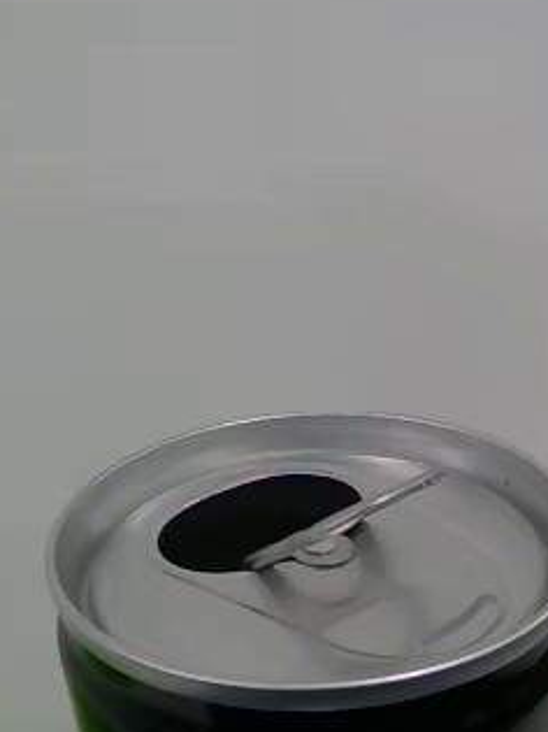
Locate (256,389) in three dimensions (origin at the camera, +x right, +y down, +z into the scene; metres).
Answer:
(-0.007, 0.010, 0.378)

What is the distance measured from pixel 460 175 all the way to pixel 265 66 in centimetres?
10.0

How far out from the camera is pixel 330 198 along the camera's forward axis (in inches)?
14.95

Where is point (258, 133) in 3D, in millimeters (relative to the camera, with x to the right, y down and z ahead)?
(-5, -89, 363)

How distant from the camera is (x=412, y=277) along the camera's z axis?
402 mm

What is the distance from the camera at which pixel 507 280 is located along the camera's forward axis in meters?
0.425

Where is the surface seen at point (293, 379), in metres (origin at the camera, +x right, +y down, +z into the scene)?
(0.009, 0.006, 0.385)

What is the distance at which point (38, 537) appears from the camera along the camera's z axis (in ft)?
1.149

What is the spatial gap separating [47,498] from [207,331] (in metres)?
0.089

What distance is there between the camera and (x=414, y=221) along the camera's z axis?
398 millimetres

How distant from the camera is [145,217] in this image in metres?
0.349

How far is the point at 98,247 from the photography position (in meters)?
0.344

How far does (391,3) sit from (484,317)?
13.9 centimetres

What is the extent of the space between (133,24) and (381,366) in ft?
0.547

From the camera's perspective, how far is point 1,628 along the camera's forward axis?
0.350 meters

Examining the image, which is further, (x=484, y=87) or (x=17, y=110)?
(x=484, y=87)

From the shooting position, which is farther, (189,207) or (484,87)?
(484,87)

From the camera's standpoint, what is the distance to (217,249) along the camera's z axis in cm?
36.3

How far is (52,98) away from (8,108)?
1.5cm

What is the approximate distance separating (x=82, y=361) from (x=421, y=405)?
0.509 feet
